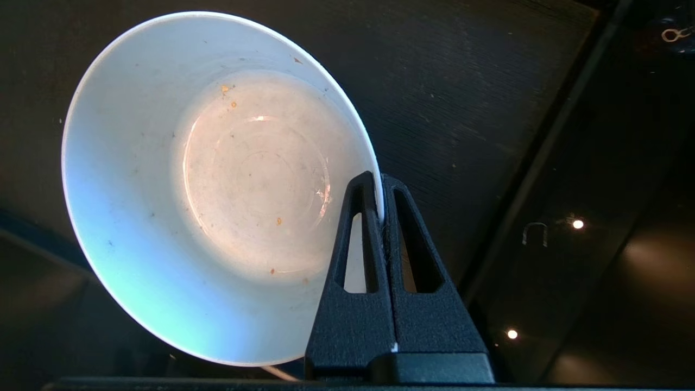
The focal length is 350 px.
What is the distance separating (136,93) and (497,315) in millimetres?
208

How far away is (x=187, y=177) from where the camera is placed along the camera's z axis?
17.3 centimetres

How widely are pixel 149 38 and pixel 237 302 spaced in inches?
4.39

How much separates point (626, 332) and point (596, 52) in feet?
0.49

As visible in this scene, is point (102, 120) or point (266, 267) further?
point (266, 267)

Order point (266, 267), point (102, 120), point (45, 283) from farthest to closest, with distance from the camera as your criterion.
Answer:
point (45, 283), point (266, 267), point (102, 120)

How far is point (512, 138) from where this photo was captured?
0.18 metres

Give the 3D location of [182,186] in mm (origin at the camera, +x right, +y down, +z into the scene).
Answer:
(-81, -5, 172)

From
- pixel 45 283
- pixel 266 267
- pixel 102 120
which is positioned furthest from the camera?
pixel 45 283

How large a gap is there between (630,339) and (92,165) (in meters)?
0.27

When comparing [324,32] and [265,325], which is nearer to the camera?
[265,325]

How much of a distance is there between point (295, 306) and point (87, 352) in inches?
7.05

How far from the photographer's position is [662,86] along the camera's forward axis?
0.18 meters

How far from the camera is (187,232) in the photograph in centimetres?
17.1

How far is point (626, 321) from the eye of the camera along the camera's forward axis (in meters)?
0.19

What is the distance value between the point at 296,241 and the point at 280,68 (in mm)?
81

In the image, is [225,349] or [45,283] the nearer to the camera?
[225,349]

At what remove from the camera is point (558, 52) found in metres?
0.18

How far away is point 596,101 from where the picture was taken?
18.0cm

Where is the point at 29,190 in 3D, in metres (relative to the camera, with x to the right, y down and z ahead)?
(-0.209, -0.005, 0.227)

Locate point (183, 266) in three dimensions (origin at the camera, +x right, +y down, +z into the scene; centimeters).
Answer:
(-7.6, 3.2, 16.2)

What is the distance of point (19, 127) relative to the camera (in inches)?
8.89

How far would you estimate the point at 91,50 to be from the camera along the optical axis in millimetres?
215
